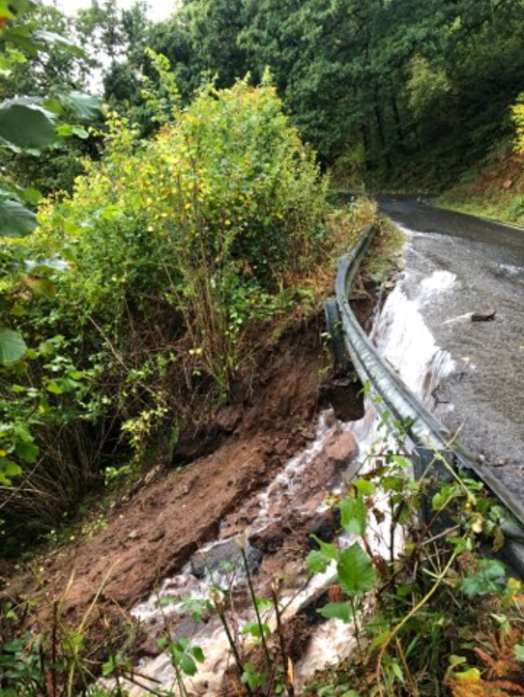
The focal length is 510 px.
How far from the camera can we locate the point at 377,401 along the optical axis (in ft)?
9.76

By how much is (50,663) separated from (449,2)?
22.8m

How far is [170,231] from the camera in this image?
258 inches

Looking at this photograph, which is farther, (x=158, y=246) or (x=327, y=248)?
(x=327, y=248)

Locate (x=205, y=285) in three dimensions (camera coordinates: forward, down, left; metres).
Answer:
(6.33, -0.80, 0.70)

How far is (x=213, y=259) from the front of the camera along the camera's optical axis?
22.2 feet

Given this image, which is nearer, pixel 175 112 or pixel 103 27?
pixel 175 112

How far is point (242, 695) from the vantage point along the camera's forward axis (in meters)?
2.09

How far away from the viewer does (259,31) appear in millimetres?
23047

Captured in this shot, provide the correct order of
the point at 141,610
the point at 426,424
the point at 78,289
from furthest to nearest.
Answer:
the point at 78,289 → the point at 141,610 → the point at 426,424

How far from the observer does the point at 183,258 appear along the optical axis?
651 cm

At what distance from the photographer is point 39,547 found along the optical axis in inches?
260

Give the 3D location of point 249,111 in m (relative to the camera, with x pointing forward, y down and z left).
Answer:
(8.95, -4.20, 0.22)

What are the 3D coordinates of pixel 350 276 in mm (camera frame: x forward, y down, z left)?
(7094, -1004, -1243)

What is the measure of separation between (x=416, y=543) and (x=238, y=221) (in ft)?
19.6

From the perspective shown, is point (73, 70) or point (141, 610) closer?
point (141, 610)

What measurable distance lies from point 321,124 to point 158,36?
10965mm

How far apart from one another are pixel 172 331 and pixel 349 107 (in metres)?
20.3

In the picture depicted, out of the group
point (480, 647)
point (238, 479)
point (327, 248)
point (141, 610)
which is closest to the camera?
point (480, 647)

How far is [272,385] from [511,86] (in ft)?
68.1

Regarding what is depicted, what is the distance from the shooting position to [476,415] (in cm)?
439

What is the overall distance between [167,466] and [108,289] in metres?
2.45

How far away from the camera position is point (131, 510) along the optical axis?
20.1 feet
